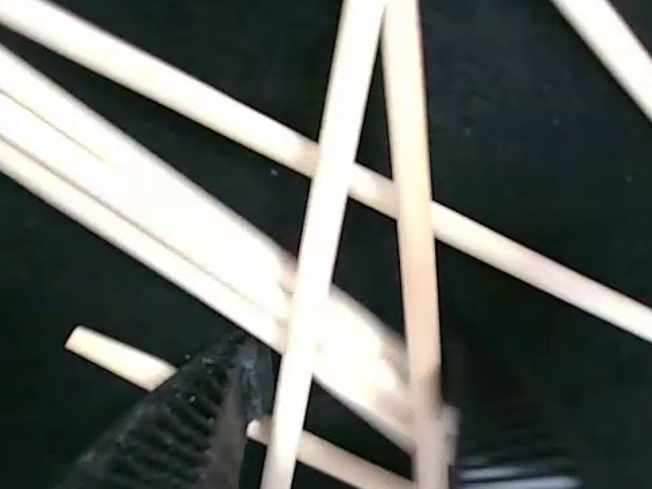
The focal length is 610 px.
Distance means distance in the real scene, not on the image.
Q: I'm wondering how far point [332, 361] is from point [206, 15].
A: About 6.9 centimeters, straight-line.
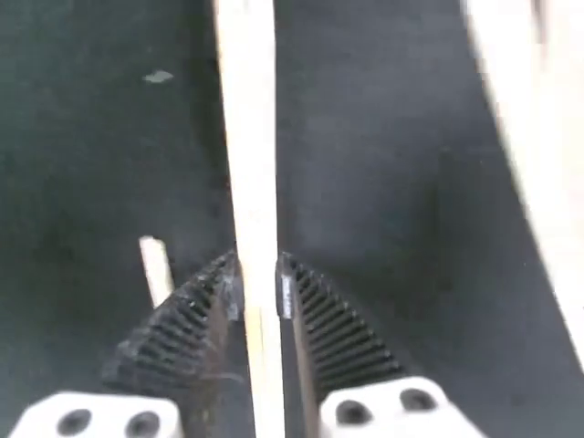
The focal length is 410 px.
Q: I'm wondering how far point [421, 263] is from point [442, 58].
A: About 7.0 centimeters, straight-line.
